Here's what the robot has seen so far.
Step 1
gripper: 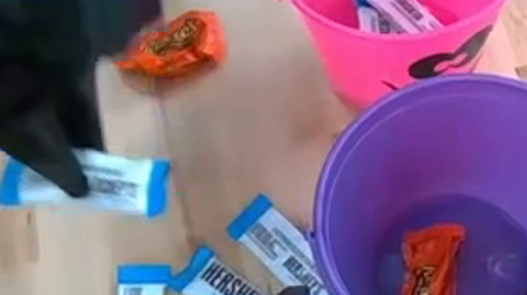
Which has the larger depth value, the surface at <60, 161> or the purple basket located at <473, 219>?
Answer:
The purple basket located at <473, 219>.
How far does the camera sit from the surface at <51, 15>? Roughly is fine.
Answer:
27 centimetres.
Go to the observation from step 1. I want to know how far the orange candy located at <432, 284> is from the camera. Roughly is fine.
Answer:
34 centimetres.
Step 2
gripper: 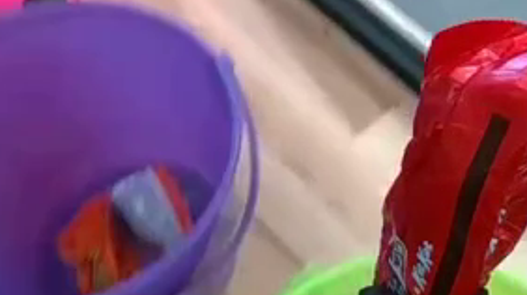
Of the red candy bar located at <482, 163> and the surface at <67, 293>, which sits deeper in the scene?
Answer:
The surface at <67, 293>.
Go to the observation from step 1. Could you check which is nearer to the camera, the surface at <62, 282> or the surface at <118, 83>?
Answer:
The surface at <62, 282>.
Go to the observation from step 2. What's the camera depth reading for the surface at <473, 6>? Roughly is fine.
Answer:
152 centimetres.
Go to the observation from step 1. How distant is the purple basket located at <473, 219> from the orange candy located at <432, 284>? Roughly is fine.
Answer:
6 centimetres.
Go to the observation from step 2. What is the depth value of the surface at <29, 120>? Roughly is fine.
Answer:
33 centimetres.
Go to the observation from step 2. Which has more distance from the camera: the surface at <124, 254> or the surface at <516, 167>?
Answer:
The surface at <124, 254>.
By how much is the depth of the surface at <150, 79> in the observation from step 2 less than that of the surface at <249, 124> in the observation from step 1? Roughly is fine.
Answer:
13 centimetres.
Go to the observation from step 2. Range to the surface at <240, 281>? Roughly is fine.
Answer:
34 centimetres.
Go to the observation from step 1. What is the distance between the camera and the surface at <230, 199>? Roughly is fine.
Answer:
42 centimetres.
